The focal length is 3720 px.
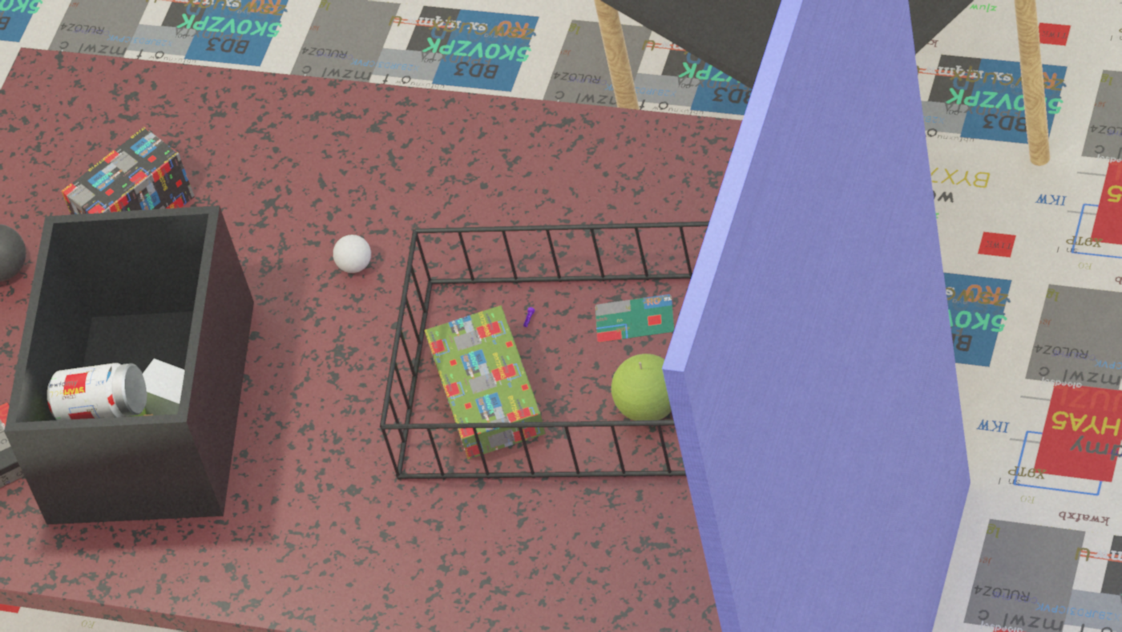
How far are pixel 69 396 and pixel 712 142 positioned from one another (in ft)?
2.637

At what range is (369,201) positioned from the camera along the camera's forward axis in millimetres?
4306

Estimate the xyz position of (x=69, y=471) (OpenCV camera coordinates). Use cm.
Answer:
(-52.9, 16.8, 400.3)

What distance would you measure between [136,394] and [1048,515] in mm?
1280

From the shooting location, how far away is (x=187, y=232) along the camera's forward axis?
162.60 inches

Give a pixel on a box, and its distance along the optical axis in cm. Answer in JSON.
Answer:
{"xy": [132, 179], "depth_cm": 428.0}

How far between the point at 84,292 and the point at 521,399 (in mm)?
544

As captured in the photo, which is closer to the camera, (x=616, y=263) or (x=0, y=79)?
(x=616, y=263)

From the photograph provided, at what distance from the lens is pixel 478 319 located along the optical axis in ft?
13.509

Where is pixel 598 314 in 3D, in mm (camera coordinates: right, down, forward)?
(41, -1, 4142)

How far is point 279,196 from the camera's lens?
14.218 ft

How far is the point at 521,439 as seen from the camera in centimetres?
396.2

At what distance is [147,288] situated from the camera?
4212 mm

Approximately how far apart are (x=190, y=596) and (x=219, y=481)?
0.135m

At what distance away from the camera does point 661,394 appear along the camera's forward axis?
399.0 cm

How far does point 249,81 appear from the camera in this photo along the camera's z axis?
4.460 meters

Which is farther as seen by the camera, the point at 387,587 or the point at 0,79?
the point at 0,79
